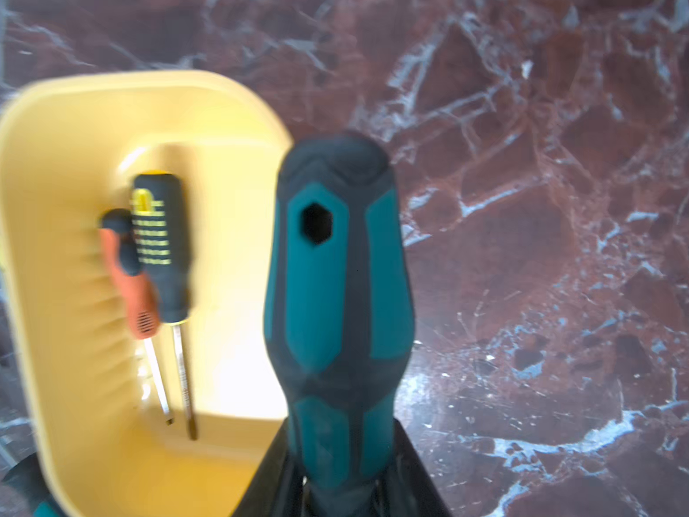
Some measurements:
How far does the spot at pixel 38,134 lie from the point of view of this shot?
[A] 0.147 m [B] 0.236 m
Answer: [A] 0.147 m
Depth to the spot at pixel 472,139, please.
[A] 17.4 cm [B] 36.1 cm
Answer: [A] 17.4 cm
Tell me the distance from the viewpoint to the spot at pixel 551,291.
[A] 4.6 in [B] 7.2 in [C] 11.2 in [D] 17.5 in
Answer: [B] 7.2 in
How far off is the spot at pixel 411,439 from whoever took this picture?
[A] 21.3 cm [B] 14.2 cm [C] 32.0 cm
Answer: [A] 21.3 cm
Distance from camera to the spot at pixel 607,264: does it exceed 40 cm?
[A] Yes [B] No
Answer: [B] No
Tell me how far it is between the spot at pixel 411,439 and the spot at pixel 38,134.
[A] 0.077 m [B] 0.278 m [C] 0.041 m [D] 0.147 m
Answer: [B] 0.278 m
